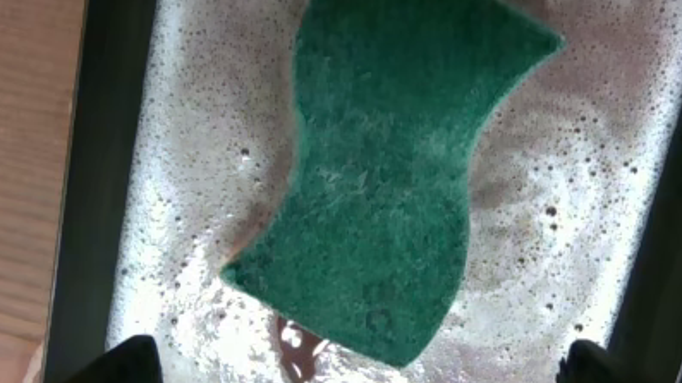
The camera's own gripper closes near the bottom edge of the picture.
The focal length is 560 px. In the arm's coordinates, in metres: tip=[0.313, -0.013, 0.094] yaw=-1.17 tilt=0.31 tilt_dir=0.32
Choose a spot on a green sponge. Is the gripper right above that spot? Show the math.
Green sponge: at (392, 189)
Where the gripper would land: (352, 251)
Offset right in the picture ≈ 0.011 m
Offset up in the picture ≈ 0.019 m
Picture right, in the arm's axes = (cos(yaw), sin(yaw)) = (cos(-1.17), sin(-1.17)) = (0.390, -0.921)
Picture up, in the arm's axes = (-sin(yaw), cos(yaw)) = (0.921, 0.390)
Move = offset right * picture right + offset up * picture up = 0.011 * (0.390, -0.921) + 0.019 * (0.921, 0.390) = (0.022, -0.003) m
New position = tip + move = (0.313, -0.013) + (0.022, -0.003) = (0.335, -0.016) m
Distance to move = sqrt(0.022^2 + (-0.003)^2) = 0.022 m
Lined up (within 0.02 m)? 0.022 >= 0.02, so no
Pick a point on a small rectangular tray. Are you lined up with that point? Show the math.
Small rectangular tray: at (134, 121)
Where the gripper would land: (352, 251)
Offset right in the picture ≈ -0.072 m
Offset up in the picture ≈ 0.037 m
Picture right, in the arm's axes = (cos(yaw), sin(yaw)) = (cos(-1.17), sin(-1.17)) = (0.390, -0.921)
Picture up, in the arm's axes = (-sin(yaw), cos(yaw)) = (0.921, 0.390)
Move = offset right * picture right + offset up * picture up = -0.072 * (0.390, -0.921) + 0.037 * (0.921, 0.390) = (0.006, 0.081) m
New position = tip + move = (0.313, -0.013) + (0.006, 0.081) = (0.319, 0.068) m
Distance to move = sqrt(0.006^2 + 0.081^2) = 0.081 m
Lined up (within 0.02 m)? 0.081 >= 0.02, so no
